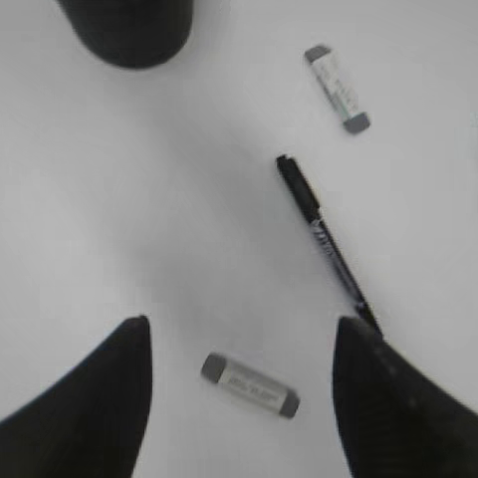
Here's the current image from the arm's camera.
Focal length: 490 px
side offset from the jaws to the pen holder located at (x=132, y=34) (cm; count left as positive): +6
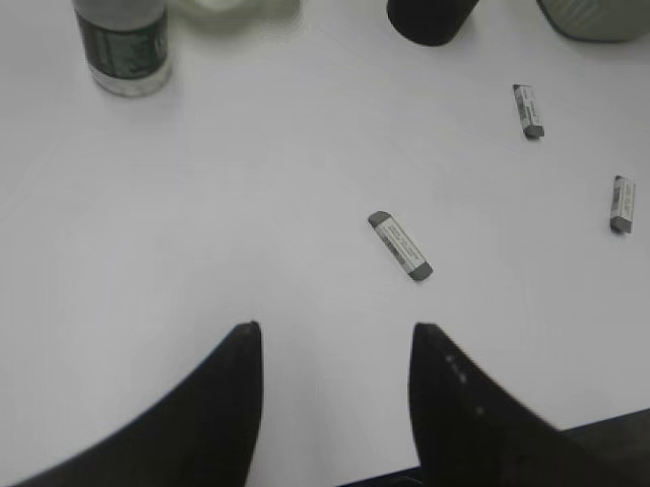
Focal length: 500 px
side offset from the jaws to the eraser located at (x=389, y=230) (cm; positive means left): -5
